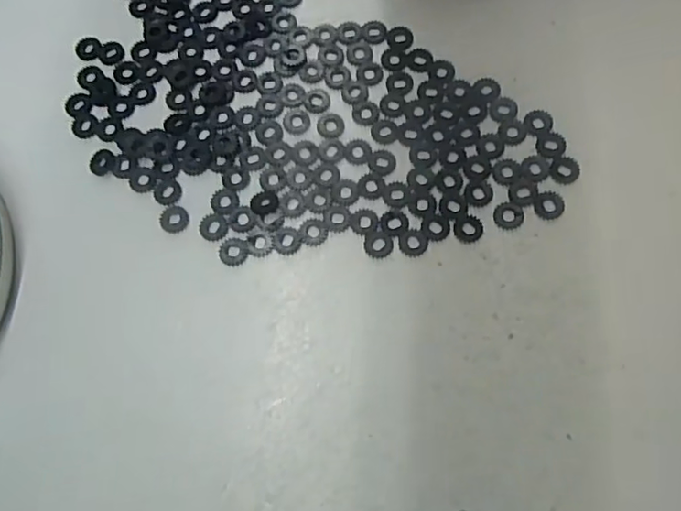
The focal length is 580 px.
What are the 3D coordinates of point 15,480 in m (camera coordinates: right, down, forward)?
(-0.110, 0.076, 0.195)

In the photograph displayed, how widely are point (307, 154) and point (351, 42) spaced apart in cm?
5.3

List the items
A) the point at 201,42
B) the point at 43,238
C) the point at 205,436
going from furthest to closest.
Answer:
the point at 201,42 > the point at 43,238 > the point at 205,436

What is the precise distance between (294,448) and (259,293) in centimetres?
5.5

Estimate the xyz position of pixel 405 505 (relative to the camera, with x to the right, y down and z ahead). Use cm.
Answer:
(2.1, 8.1, 18.8)

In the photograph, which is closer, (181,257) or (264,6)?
(181,257)

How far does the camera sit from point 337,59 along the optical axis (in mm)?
235

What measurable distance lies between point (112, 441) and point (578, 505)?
0.513 feet

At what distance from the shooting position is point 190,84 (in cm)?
23.3

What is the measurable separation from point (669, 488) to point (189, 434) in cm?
15.8

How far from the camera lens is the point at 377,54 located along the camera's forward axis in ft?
0.771

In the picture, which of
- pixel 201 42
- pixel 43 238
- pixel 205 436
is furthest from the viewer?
pixel 201 42

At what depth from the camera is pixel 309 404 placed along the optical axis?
0.198 meters

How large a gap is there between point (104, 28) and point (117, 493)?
0.606ft

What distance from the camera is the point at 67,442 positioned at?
0.199m

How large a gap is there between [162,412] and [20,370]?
0.054m

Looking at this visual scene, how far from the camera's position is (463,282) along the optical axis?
208 mm

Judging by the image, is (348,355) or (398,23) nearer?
(348,355)

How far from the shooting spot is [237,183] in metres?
0.221

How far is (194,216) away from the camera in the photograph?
0.714 feet

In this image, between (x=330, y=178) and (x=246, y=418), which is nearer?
(x=246, y=418)

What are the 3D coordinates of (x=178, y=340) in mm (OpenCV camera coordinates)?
(-58, 30, 207)

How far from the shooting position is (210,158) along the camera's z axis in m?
0.224
